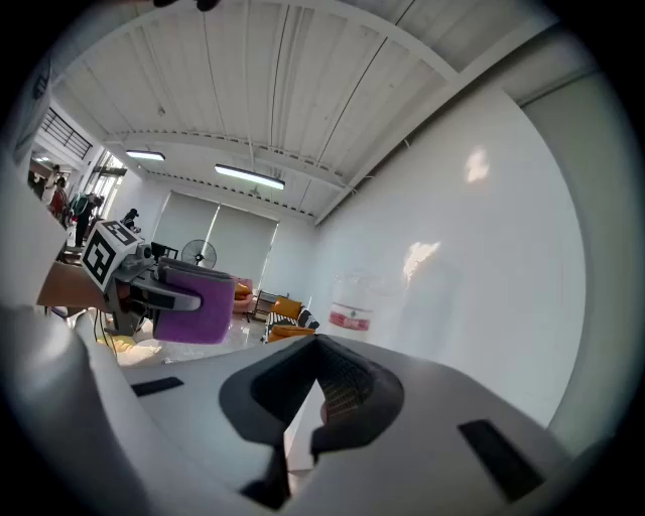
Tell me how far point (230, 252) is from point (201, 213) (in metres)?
1.429

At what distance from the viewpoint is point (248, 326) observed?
270.0 centimetres

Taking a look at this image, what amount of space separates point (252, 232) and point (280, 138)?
8.392 ft

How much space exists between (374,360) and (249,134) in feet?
8.130

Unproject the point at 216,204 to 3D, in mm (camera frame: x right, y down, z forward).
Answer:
(-2802, -1497, 3556)

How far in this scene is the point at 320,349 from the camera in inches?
3.81

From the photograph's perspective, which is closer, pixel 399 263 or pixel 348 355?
pixel 348 355

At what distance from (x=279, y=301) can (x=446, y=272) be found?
121.00 inches

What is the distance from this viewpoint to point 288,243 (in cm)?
391.8

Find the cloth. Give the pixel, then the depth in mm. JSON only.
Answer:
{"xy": [210, 320], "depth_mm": 203}

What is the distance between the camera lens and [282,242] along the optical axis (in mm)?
3881

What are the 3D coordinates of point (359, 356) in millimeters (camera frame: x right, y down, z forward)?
(23, 55, 76)

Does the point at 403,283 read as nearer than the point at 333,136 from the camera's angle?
Yes

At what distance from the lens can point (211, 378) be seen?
0.048 meters

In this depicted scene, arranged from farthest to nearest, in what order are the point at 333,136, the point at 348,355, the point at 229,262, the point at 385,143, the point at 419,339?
the point at 229,262, the point at 333,136, the point at 385,143, the point at 419,339, the point at 348,355

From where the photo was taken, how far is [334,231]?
2.916 metres

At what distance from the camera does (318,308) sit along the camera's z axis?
7.870 feet

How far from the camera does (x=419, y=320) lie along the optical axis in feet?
2.408

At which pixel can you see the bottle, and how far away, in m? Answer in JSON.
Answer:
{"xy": [353, 308], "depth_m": 0.665}
